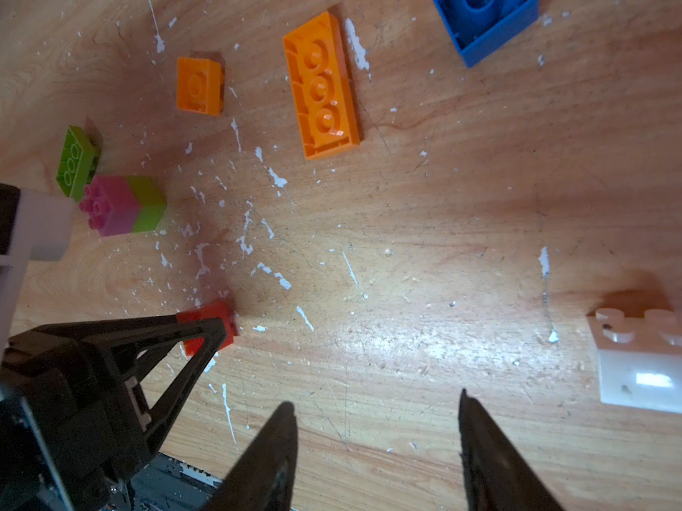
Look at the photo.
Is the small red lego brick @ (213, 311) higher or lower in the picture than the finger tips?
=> higher
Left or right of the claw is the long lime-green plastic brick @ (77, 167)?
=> left
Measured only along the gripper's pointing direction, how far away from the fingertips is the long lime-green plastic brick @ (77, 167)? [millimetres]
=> ~235 mm
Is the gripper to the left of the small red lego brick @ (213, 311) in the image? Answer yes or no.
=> no
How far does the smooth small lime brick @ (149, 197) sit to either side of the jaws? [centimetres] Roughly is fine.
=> 19 cm left
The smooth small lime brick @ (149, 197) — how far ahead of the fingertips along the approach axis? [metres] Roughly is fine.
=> ~0.18 m
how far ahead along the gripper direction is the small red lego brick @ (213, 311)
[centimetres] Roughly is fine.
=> ~13 cm
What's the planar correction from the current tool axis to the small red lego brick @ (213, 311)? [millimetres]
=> 128 mm left, then 68 mm down
